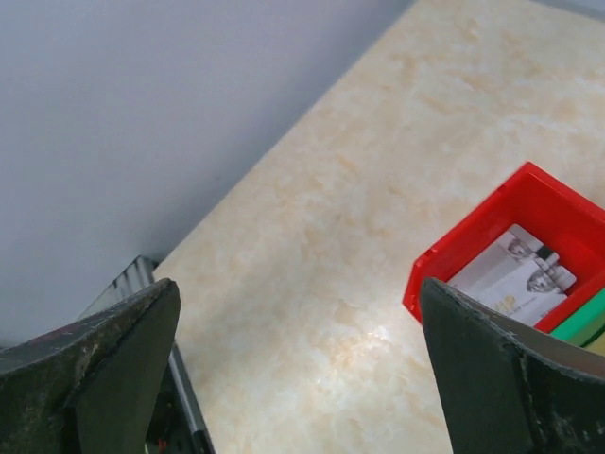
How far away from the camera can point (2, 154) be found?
22.38 inches

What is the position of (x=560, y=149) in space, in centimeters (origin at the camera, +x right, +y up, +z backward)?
(28.1, 8.4, -43.7)

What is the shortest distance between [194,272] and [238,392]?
224 millimetres

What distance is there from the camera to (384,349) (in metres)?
0.45

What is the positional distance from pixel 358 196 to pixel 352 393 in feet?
0.83

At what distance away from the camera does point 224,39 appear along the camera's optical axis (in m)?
0.61

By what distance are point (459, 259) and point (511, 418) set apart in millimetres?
346

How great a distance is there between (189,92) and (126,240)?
0.30m

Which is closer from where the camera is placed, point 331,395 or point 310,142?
point 331,395

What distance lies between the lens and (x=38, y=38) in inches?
20.02

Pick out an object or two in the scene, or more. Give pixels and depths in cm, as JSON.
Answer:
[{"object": "red bin", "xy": [525, 184], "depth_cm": 37.0}, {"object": "white credit card", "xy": [518, 278], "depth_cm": 38.4}]

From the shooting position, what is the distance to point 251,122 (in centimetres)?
71.2

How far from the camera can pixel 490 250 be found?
411mm

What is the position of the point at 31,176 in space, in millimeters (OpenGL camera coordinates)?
(-398, 74, -604)

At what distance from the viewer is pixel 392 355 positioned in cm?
44.5

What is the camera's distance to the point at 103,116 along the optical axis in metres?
0.60

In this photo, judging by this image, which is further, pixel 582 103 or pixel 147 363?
pixel 582 103

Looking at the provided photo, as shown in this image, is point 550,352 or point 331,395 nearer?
point 550,352
